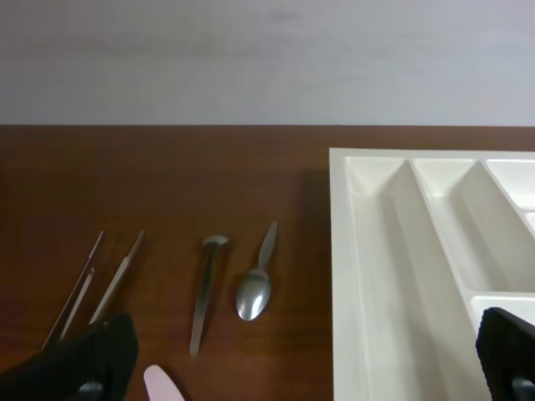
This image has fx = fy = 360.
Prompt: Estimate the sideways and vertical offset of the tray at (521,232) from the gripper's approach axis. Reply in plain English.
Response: Shift 0.191 meters to the right and 0.096 meters down.

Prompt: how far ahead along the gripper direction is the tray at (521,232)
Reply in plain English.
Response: Around 0.209 meters to go.

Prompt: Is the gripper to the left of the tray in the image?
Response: yep

